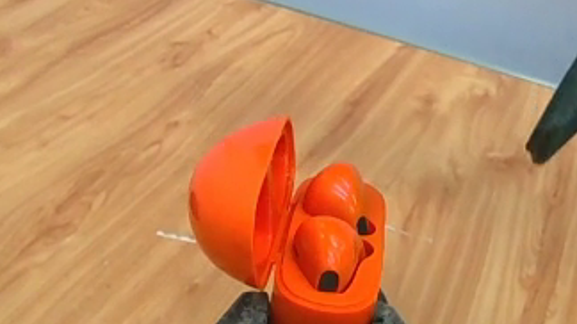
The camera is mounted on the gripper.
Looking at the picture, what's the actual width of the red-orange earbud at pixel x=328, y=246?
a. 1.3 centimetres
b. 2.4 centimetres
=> a.
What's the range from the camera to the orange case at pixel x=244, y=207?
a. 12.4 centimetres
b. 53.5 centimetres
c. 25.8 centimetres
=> a.
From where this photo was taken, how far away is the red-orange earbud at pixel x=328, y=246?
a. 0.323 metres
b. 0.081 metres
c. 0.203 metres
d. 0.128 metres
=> d.
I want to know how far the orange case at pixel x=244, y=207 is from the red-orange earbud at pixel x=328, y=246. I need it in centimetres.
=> 1.7 centimetres
